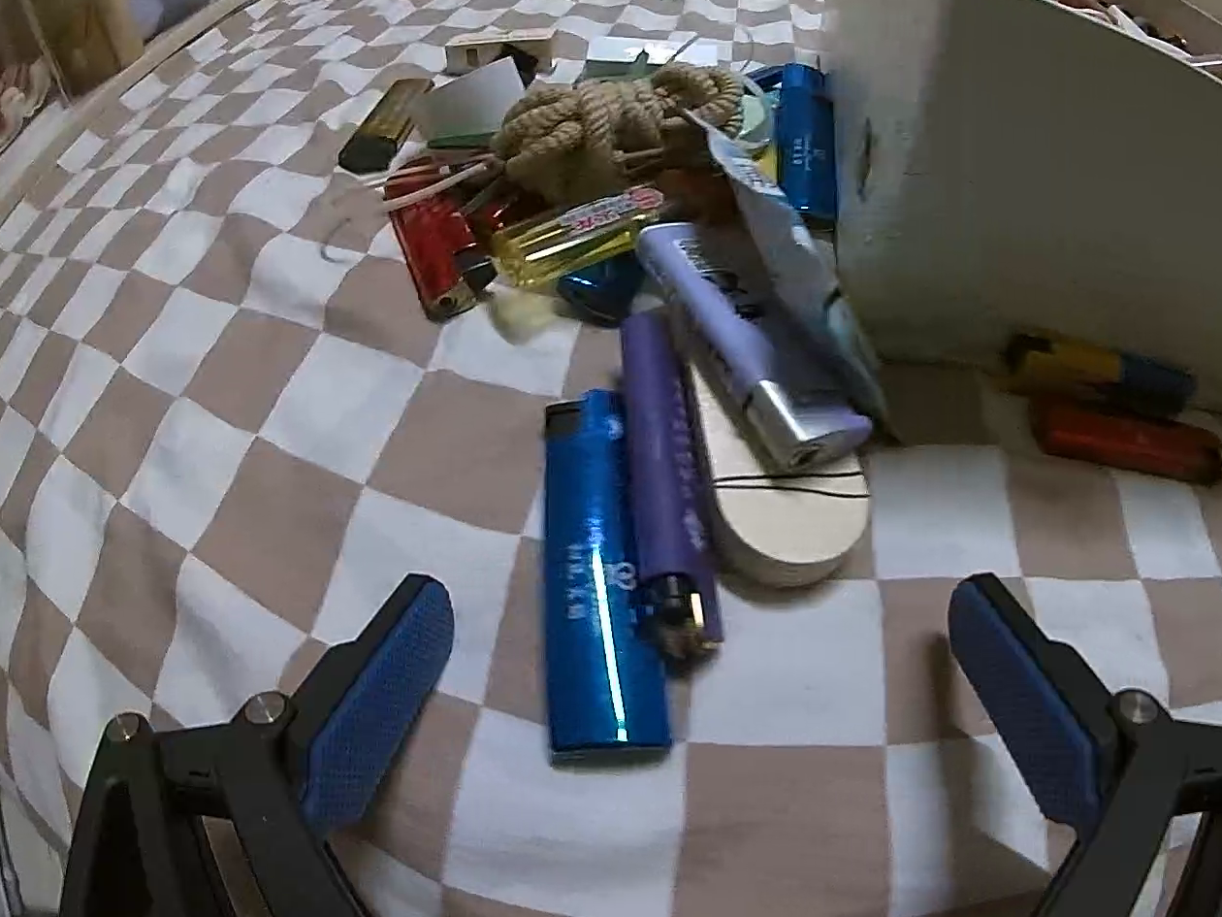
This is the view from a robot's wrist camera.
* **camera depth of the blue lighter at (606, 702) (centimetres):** 9
